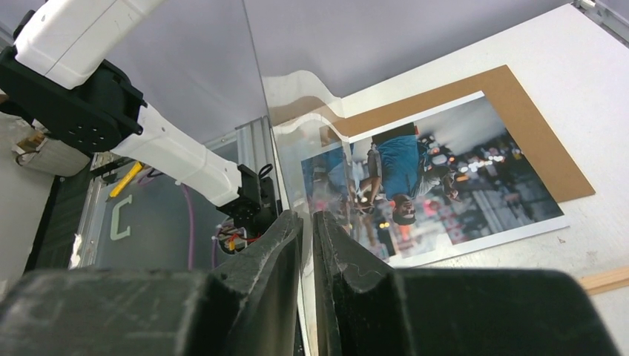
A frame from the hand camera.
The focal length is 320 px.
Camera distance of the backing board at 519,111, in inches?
23.0 in
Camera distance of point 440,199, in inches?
21.8 in
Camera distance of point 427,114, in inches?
25.7 in
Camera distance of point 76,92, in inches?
12.8 in
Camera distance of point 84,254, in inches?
31.7 in
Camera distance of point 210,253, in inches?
26.5 in
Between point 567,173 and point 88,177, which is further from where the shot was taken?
Point 88,177
